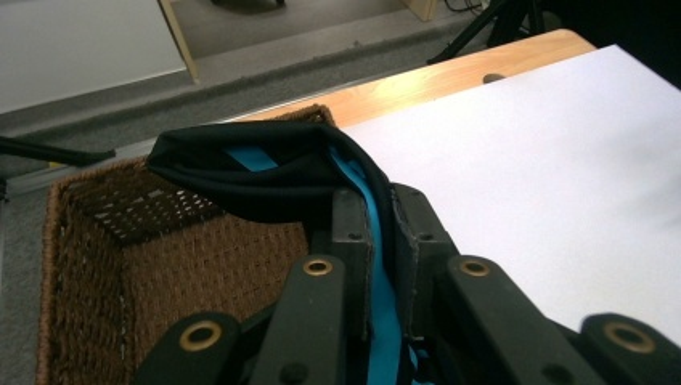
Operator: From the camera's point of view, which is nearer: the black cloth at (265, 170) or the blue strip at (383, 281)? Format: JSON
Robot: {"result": "blue strip"}
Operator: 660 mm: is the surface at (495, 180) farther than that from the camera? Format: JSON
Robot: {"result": false}
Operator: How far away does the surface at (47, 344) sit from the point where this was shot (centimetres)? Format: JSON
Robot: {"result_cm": 23.4}
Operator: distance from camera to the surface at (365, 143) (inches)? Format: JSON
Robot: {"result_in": 19.4}
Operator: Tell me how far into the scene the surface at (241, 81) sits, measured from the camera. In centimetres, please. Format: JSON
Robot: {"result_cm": 146.9}
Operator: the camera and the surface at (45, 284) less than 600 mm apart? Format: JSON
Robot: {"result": true}
